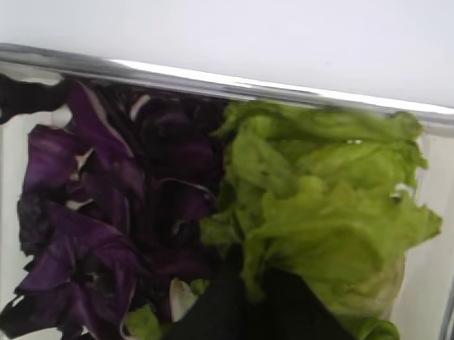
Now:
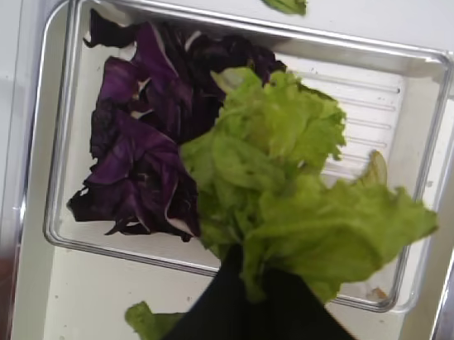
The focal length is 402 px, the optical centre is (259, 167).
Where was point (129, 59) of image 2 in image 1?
[63, 126]
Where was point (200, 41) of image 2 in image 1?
[152, 106]
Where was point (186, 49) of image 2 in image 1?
[132, 118]
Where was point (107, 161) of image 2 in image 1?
[42, 262]
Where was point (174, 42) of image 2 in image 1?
[115, 110]
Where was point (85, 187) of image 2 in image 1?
[18, 295]
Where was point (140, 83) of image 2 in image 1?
[80, 159]
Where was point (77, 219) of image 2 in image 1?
[13, 334]
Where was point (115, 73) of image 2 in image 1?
[43, 149]
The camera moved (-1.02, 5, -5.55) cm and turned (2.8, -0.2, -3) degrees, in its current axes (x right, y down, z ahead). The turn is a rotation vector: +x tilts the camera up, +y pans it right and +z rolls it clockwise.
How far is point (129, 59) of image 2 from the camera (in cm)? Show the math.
In image 1: (63, 126)
Lens distortion: small
With the camera's turn undone = (63, 126) rotated by (-2.8, 0.2, 3) degrees = (67, 136)
Parallax in y = 136 - 59 = 77 px
Pixels from centre = 136 - 167 = -31 px
Depth = (focal length * move down - pixels from centre * move ahead) / parallax = (402 * 5 - (-31) * (-5.55)) / 77 = (2010 - 172.05) / 77 = 1837.95 / 77 = 23.9 cm
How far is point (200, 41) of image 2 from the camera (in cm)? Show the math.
In image 1: (152, 106)
Lens distortion: small
With the camera's turn undone = (152, 106) rotated by (-2.8, 0.2, 3) degrees = (157, 121)
Parallax in y = 121 - 41 = 80 px
Pixels from centre = 121 - 167 = -46 px
Depth = (focal length * move down - pixels from centre * move ahead) / parallax = (402 * 5 - (-46) * (-5.55)) / 80 = (2010 - 255.3) / 80 = 1754.7 / 80 = 21.9 cm
